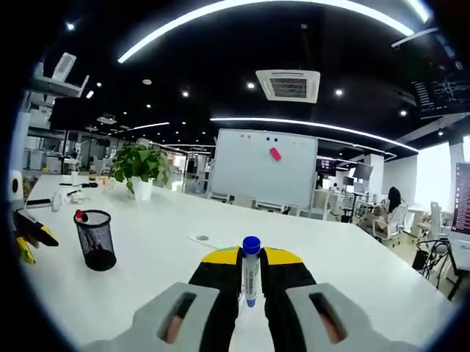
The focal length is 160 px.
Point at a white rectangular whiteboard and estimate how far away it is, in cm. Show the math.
Location: (266, 167)
Edges: (212, 159), (316, 178)
Apparent span = sqrt((316 - 212)^2 + (178 - 159)^2) = 106 px
Physical span: about 93.4 cm
Distance = focal length * physical span / apparent span = 160 * 93.4 / 106 = 141.0 cm
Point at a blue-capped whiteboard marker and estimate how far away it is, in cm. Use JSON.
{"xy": [250, 277], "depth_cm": 12.2}
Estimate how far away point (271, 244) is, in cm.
47.5
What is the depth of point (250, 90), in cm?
281.2
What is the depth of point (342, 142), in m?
4.723
